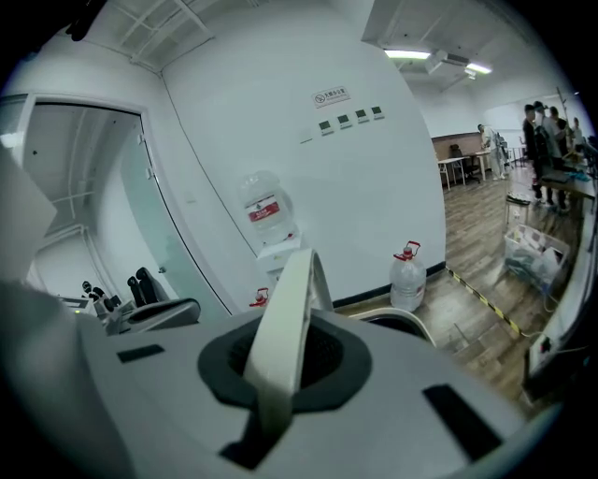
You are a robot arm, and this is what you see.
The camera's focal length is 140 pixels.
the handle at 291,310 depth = 7.6 centimetres
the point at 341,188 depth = 87.5 centimetres
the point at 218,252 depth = 106.5 centimetres
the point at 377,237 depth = 95.2 centimetres
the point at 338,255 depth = 104.0 centimetres
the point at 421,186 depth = 77.6 centimetres
